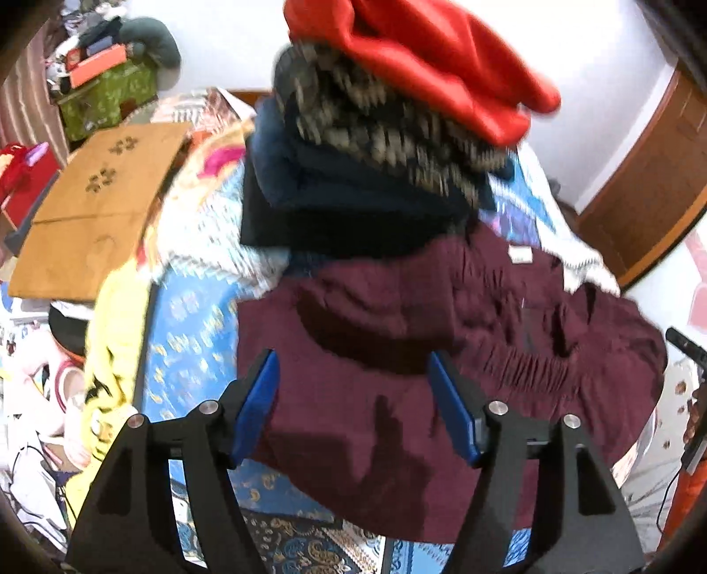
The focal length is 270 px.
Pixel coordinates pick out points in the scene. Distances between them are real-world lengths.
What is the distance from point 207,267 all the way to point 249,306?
2.13 inches

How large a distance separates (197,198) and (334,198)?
25.1 centimetres

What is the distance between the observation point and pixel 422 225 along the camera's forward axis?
25.1 cm

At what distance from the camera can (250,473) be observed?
16.3cm

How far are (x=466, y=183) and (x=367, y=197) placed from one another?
3.22 inches

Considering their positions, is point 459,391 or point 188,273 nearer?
point 459,391

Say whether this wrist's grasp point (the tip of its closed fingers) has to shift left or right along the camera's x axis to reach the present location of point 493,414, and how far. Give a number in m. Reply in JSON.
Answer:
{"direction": "right", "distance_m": 0.042}

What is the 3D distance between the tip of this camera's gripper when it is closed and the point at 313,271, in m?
0.148

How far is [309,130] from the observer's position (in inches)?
5.47

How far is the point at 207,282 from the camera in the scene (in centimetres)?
20.3

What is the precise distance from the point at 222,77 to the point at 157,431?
5.228ft

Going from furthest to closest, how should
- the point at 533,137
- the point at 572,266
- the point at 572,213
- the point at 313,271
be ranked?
the point at 572,213 > the point at 533,137 > the point at 572,266 > the point at 313,271

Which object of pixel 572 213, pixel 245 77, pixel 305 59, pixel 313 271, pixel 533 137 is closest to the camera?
pixel 305 59

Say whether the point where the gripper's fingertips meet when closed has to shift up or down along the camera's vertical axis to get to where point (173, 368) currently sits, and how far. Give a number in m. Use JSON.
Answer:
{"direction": "down", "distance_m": 0.033}

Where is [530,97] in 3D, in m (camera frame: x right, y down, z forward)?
(0.125, -0.133, 0.127)

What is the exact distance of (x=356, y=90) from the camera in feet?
0.413

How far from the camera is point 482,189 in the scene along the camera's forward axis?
0.682 feet

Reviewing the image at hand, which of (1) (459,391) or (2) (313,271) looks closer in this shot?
(1) (459,391)

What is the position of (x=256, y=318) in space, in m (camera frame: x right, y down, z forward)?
(-0.075, 0.026, 0.198)

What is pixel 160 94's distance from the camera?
3.147ft

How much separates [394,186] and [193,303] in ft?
0.601

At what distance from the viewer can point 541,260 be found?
0.301 m

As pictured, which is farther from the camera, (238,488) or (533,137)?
(533,137)

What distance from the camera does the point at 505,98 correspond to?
0.425 ft

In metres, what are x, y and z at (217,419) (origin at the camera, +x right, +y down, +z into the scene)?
(-0.040, 0.039, 0.065)

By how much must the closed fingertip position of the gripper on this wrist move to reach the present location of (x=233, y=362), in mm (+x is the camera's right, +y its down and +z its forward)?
(-94, 26, 62)

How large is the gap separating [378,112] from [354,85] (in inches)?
0.90
